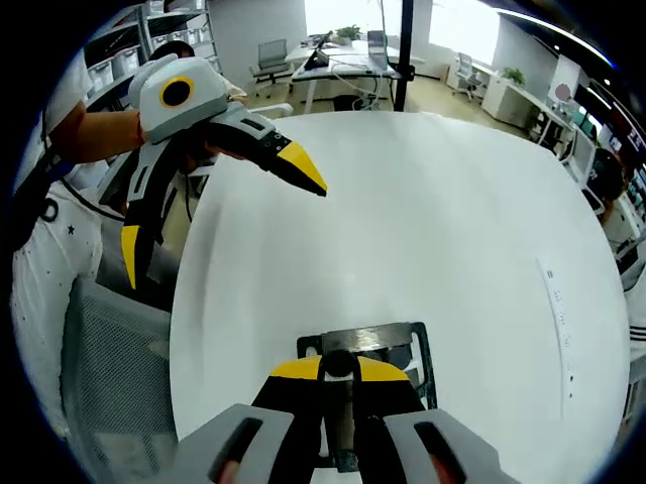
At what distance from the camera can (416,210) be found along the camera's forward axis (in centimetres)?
29.2

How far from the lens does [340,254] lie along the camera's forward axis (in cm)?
26.1

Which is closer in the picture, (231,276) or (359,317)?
(359,317)

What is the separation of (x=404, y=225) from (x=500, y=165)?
0.351 metres

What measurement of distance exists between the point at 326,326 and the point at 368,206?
17.5 cm

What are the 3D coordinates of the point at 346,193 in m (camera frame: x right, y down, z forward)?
(0.019, -0.095, 0.310)

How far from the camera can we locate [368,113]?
451 millimetres

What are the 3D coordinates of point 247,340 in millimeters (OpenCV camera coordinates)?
(-97, 94, 213)

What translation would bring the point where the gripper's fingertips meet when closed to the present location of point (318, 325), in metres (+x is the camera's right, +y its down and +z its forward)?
(-0.021, 0.012, 0.096)

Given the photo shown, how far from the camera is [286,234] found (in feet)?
0.913

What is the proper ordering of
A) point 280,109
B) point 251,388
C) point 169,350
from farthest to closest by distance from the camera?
point 280,109 > point 169,350 > point 251,388

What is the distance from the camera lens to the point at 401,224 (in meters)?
0.280

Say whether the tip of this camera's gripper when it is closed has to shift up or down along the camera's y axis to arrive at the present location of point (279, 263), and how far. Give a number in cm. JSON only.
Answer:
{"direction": "up", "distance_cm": 5.3}

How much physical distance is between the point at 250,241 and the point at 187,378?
20.5cm

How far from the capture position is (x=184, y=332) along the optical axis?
215mm

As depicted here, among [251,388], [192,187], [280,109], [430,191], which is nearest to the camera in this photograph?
[251,388]

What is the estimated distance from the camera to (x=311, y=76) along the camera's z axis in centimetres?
39.7

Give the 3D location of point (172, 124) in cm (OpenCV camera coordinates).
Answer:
(-13.5, -11.0, 11.4)

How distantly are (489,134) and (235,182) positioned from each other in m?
0.685

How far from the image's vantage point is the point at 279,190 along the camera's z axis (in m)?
0.320

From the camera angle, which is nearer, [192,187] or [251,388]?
[251,388]

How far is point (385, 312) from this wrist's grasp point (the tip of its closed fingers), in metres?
0.113

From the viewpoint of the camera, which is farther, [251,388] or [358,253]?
[358,253]

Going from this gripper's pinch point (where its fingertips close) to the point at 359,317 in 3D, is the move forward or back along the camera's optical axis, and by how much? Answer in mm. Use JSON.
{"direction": "forward", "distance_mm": 99}

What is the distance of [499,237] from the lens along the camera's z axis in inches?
10.49

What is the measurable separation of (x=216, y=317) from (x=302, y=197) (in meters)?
0.207

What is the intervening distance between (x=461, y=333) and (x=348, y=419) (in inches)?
6.20
